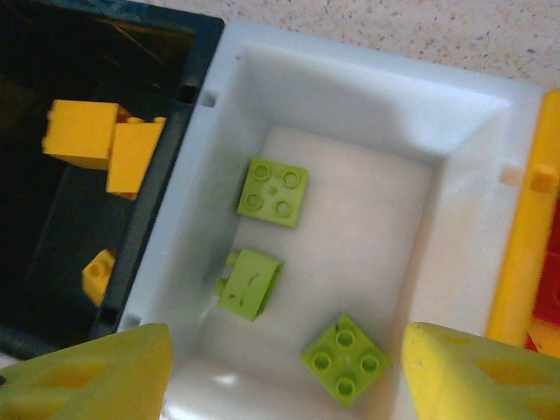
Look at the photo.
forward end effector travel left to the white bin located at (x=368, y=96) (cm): 8.1
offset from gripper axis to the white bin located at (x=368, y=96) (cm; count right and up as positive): +3.5, +5.3
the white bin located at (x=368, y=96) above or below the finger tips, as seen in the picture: above
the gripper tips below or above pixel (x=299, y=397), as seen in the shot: above
